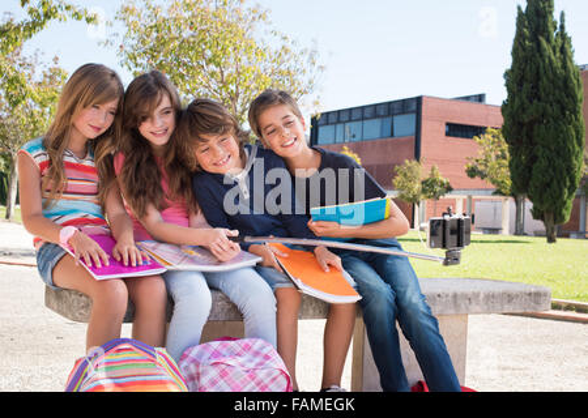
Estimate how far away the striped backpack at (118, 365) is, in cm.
189.6
